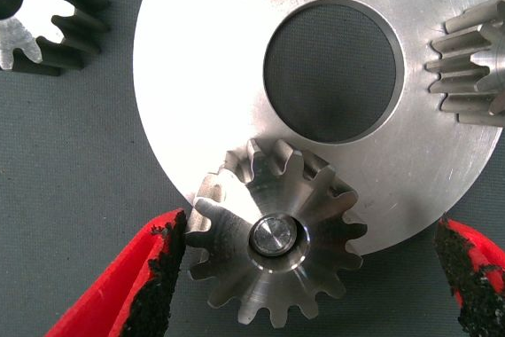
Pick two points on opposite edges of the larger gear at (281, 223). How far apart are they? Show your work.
Physical size ≈ 4.5 cm
Edges: (239, 299), (318, 158)
Size in pixels = √((318 − 239)² + (299 − 158)²) = 162 px
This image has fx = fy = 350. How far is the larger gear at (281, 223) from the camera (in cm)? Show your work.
Depth = focal length × physical size ÷ size in pixels = 350 × 4.5 ÷ 162 = 9.7 cm
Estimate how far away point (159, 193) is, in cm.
13.0
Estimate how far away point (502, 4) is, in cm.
10.3
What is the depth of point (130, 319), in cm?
6.4
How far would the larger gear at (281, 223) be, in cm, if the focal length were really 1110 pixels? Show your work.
Depth = focal length × physical size ÷ size in pixels = 1110 × 4.5 ÷ 162 = 30.8 cm
